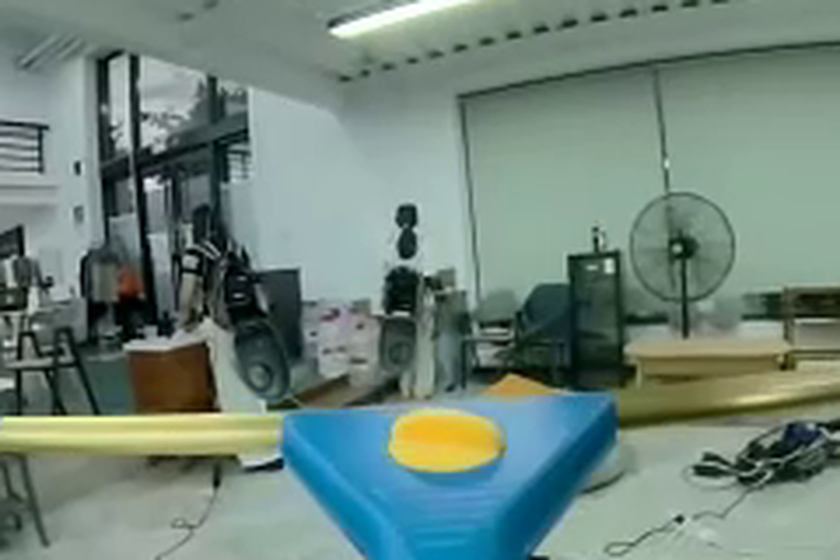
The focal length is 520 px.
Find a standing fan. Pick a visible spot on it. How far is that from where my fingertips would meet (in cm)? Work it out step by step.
Where the fingertips would meet: pixel (481, 557), depth: about 11.0 cm
Standing fan: pixel (680, 253), depth: about 368.9 cm
Ahead = object depth - fingertip depth = 368.9 - 11.0 = 357.9 cm
Right of the fingertips: about 173.5 cm
Down from the fingertips: about -51.4 cm
Distance = sqrt(ahead^2 + right^2 + down^2) = sqrt(357.9^2 + 173.5^2 + (-51.4)^2) = 401.0 cm
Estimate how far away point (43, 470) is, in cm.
278.0
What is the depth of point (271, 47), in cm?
385.7
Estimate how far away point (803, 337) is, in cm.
364.5
